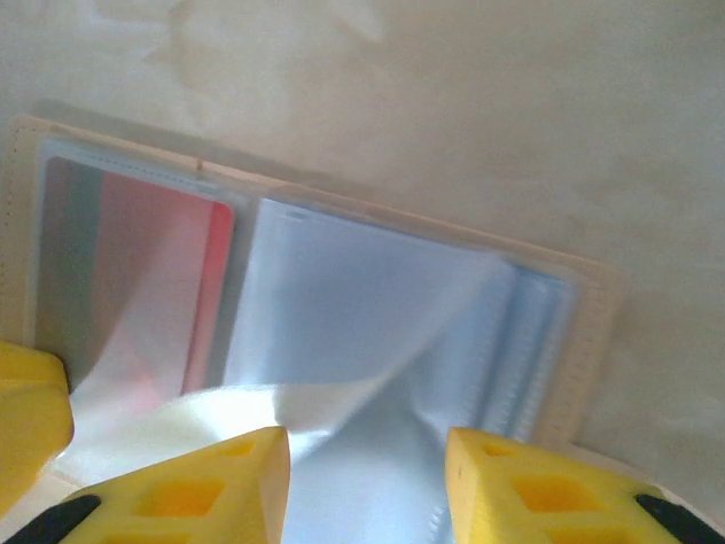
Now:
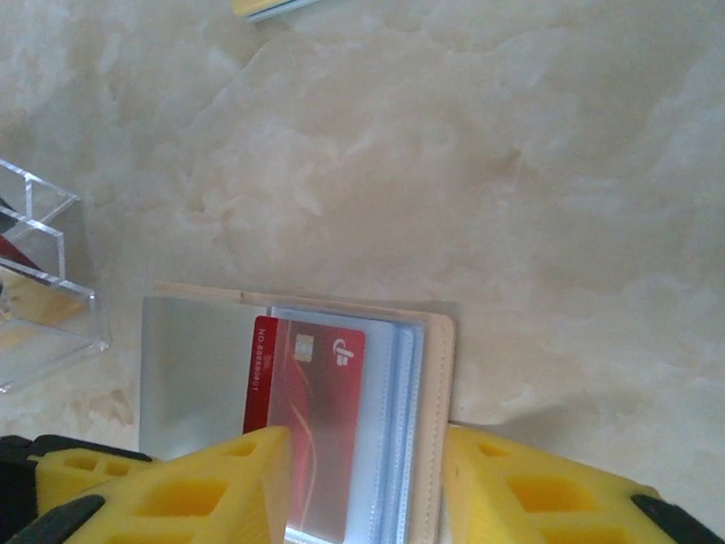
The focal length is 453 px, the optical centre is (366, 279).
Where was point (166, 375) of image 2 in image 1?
[43, 293]
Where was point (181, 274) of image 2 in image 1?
[81, 113]
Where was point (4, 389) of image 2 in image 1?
out of view
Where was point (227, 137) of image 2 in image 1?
out of view
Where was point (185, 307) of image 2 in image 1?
[86, 173]
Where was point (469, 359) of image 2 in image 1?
[627, 343]
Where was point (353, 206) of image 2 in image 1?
[451, 28]
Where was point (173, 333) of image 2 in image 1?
[60, 219]
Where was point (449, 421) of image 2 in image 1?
[567, 438]
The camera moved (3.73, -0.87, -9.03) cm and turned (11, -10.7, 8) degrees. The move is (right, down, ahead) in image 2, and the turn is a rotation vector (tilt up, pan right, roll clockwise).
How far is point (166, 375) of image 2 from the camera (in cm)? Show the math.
Same point in image 1: (43, 293)
Lens distortion: small
Without the rotation = (43, 293) rotated by (-11, 10.7, -8) degrees = (159, 412)
Disparity in y = 412 − 375 = 37 px
Pixels from centre = 412 − 279 = 133 px
Depth = (focal length × move down − pixels from centre × move ahead) ÷ disparity = (453 × (-0.87) − 133 × (-9.03)) ÷ 37 = (-394.11 − (-1200.99)) ÷ 37 = 806.88 ÷ 37 = 21.8 cm
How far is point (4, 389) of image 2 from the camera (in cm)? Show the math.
Same point in image 1: out of view, so can't triangulate
Depth ≈ 29.3 cm
